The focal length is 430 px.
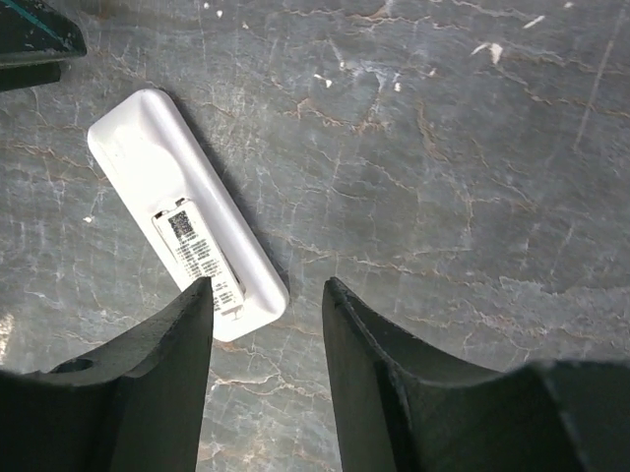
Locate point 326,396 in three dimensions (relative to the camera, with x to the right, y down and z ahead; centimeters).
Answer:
(0.6, 9.3, 24.7)

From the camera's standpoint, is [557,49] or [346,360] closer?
[346,360]

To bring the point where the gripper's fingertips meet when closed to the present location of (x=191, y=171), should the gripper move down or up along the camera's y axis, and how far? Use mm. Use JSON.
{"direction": "up", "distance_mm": 48}

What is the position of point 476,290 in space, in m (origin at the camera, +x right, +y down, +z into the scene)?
(0.080, 0.027, 0.221)

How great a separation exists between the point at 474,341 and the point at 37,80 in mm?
257

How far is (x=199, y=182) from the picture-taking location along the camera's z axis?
0.201 meters

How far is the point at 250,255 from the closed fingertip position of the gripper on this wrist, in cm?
6.3

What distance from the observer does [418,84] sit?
0.197 meters

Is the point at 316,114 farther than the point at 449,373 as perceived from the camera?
Yes

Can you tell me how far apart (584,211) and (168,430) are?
0.661 feet

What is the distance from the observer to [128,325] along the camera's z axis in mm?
248

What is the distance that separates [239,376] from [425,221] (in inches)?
5.45

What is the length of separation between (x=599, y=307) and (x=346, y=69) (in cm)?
16.6

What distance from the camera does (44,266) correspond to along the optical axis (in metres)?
0.243

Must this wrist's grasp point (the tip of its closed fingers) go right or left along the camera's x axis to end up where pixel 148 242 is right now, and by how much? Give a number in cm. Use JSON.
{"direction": "left", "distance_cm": 7.8}

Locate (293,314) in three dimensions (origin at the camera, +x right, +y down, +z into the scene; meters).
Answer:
(-0.012, 0.043, 0.235)

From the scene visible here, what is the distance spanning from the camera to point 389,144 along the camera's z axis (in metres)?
0.205

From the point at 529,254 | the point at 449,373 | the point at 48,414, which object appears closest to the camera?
the point at 48,414

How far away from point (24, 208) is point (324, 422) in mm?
218

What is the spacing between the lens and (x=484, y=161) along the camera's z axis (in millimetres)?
204

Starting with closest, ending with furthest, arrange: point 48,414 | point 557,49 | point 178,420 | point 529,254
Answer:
point 48,414
point 178,420
point 557,49
point 529,254

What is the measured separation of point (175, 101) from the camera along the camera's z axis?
0.209 metres

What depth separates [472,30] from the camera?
18.9 centimetres

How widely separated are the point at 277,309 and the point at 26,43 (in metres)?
0.158

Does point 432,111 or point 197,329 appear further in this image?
point 432,111

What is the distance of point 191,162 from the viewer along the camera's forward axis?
0.199 m

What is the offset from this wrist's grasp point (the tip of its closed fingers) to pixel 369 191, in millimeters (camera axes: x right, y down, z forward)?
(43, -39, 64)
